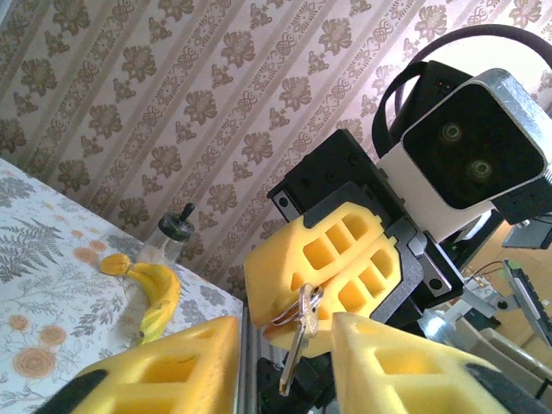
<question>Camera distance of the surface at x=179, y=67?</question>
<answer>It's 65.7 cm away.</answer>
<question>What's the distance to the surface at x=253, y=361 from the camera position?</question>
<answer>It's about 58.5 cm away.</answer>
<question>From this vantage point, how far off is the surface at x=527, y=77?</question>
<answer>Maybe 68.3 cm.</answer>
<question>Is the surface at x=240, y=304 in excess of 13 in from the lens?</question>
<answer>Yep</answer>
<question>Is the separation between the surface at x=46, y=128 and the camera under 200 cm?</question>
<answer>Yep</answer>
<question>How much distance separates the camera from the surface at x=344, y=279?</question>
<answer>Its depth is about 12.5 cm.</answer>
